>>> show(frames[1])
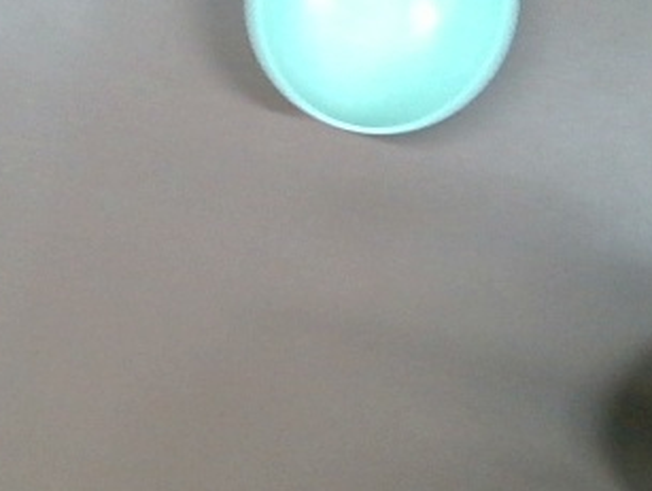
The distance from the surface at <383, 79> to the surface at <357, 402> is 20.1 cm.
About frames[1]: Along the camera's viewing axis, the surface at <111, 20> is 46.5 cm out.
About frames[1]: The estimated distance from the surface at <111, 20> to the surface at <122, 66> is 2.7 cm.
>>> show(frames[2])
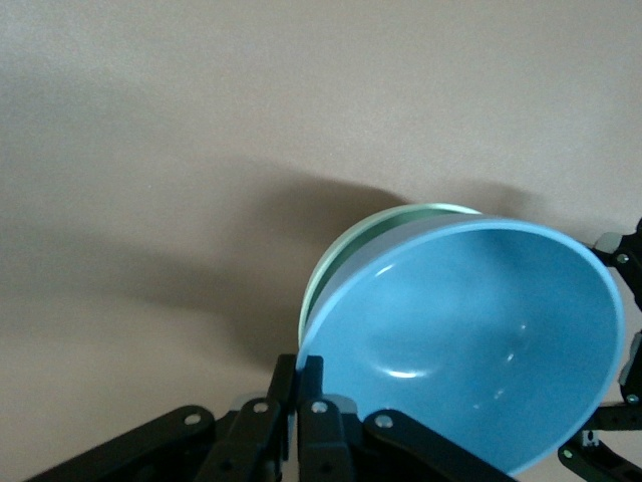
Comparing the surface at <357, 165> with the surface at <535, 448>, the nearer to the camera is the surface at <535, 448>.
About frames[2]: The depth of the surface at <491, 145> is 24.4 cm.
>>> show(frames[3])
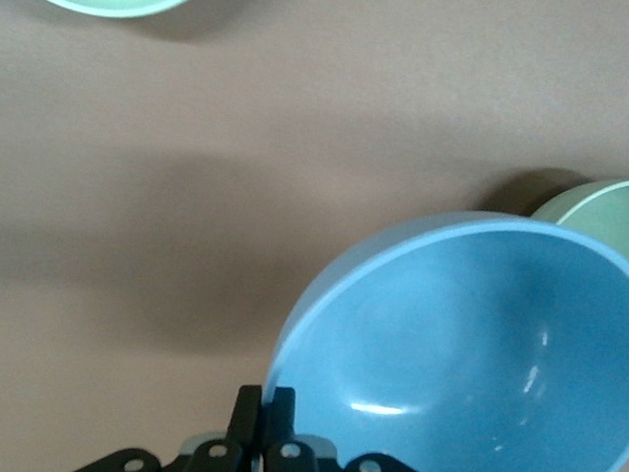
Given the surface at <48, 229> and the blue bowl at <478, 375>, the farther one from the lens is the surface at <48, 229>.
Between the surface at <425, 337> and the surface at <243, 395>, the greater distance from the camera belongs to the surface at <425, 337>.
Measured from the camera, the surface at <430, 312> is 19.5 cm away.
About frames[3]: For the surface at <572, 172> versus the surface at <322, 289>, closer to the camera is the surface at <322, 289>.
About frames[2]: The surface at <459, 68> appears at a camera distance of 22.8 cm.
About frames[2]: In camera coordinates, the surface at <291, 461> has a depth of 26.3 cm.
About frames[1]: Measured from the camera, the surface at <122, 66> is 47.1 cm away.
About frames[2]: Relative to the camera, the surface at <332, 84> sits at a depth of 21.8 cm.
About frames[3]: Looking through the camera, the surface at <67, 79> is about 26.5 cm away.
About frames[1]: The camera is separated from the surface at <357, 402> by 52.9 cm.
